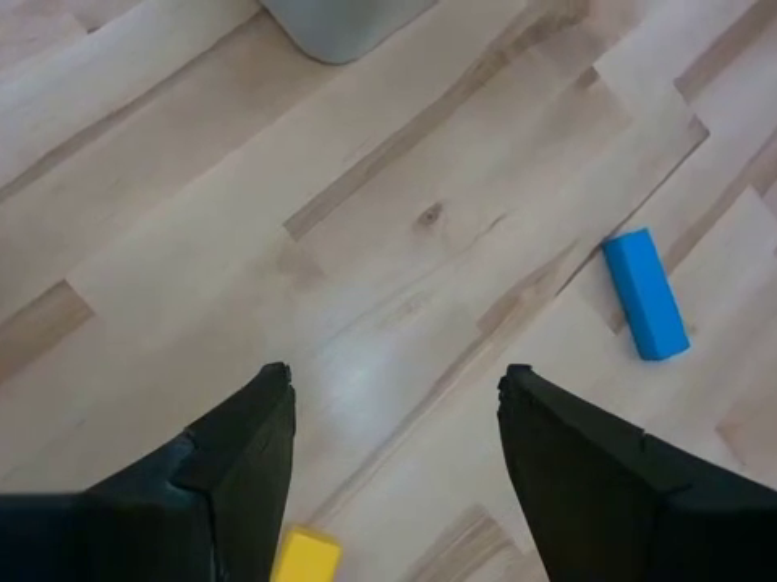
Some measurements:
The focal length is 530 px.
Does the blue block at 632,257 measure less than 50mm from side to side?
yes
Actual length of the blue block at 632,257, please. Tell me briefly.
Roughly 75mm.
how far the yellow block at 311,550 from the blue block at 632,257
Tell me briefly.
About 237mm apart.
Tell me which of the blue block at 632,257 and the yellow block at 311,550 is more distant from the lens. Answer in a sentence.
I think the blue block.
